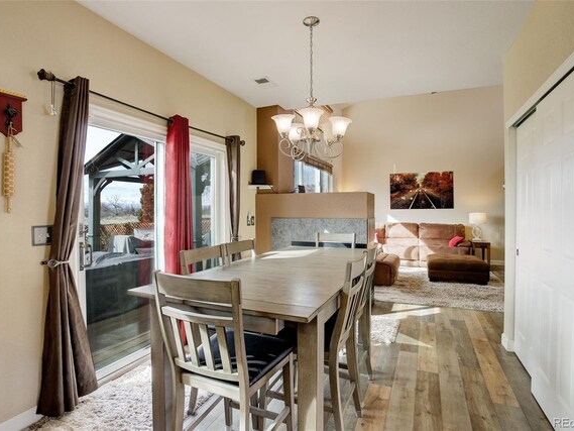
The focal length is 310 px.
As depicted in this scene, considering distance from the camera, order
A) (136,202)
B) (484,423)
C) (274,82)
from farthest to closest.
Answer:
(274,82) > (136,202) > (484,423)

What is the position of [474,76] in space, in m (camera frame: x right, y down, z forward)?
(2.01, -1.49, 3.30)

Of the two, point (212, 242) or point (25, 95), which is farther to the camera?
point (212, 242)

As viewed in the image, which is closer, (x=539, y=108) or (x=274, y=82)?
(x=539, y=108)

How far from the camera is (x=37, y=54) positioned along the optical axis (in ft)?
6.53

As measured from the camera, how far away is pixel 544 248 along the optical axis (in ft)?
6.56

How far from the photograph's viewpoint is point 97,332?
2.52m

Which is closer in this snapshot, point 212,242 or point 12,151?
point 12,151

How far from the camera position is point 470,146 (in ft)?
23.1

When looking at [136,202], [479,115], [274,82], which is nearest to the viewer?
[136,202]

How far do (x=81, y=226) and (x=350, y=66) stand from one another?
2747mm

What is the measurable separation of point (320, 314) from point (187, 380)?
2.24 ft

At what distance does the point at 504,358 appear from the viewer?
261 cm

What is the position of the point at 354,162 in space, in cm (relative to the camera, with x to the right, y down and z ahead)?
(176, -139, 810)

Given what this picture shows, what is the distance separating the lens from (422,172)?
7.43m

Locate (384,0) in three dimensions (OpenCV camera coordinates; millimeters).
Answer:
(673, -1474, 2132)

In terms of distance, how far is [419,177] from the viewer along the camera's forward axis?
7.44 metres

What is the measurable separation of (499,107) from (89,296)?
8.21 m

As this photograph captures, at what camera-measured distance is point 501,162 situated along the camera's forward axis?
679 centimetres

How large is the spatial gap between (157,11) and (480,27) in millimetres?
2458

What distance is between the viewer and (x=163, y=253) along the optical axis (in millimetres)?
2981

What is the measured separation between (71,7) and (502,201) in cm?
779

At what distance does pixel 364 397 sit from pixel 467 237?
241 inches
